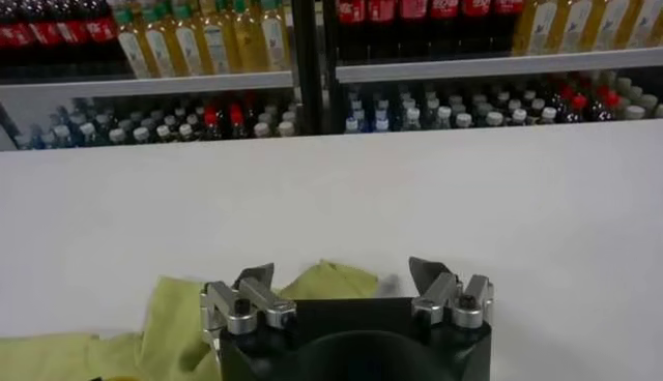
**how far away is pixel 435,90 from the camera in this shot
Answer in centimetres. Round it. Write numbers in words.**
one hundred four centimetres

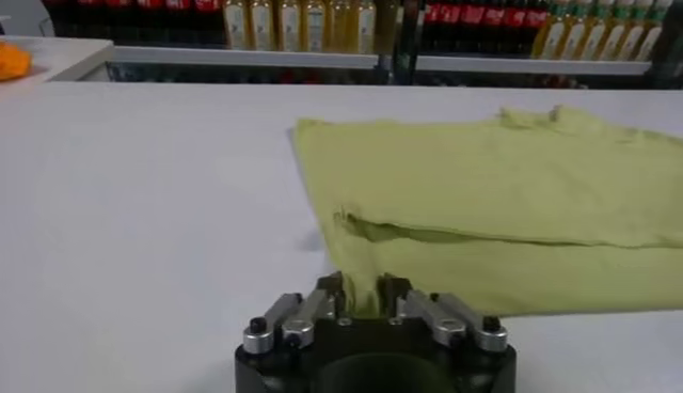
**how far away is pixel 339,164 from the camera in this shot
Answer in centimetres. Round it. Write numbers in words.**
thirty-seven centimetres

